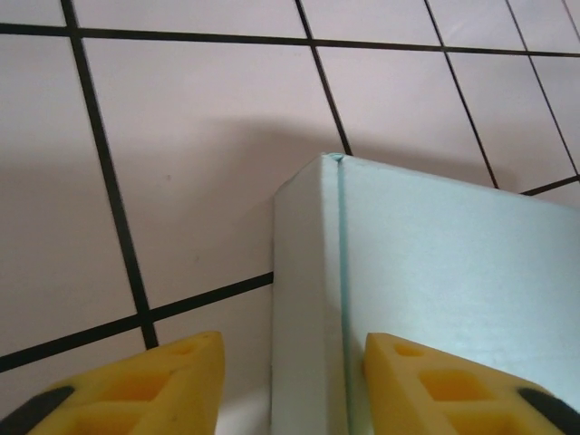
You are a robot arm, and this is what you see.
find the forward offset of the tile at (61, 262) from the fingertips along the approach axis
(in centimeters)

1.9 cm.

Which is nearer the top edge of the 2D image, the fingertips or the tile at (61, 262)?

The tile at (61, 262).

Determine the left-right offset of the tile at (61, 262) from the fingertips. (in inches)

Left by 2.7 in.

